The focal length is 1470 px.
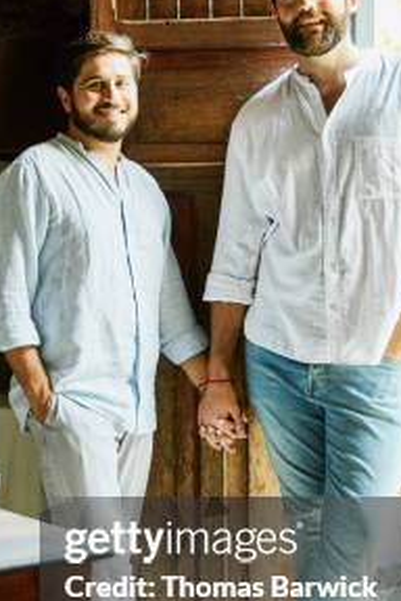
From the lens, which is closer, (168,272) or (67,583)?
(67,583)

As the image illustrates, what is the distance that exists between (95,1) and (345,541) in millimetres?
1557

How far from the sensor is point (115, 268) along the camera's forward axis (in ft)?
12.1

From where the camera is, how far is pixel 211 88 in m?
3.96

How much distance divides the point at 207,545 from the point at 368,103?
1277 millimetres

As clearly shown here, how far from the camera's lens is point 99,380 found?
366 centimetres

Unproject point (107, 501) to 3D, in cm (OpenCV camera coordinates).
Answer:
(-23, 50, 364)

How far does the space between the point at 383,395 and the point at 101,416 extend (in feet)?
2.29

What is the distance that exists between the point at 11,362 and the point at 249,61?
3.42 ft

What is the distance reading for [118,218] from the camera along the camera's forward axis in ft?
12.2

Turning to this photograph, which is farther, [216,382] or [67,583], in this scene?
[216,382]

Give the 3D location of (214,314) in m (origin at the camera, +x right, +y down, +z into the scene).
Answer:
(0.04, 0.04, 3.87)

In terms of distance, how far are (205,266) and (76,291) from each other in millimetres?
501

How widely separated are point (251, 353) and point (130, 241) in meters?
0.43

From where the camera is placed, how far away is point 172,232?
4008 millimetres

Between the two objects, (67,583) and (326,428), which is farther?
(326,428)

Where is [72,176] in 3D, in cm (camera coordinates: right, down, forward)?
(-32, -31, 366)

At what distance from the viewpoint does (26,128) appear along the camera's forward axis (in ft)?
13.9

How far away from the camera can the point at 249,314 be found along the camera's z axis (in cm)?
380

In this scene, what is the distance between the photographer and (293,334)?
12.0 feet

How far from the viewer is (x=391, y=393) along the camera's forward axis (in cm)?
362
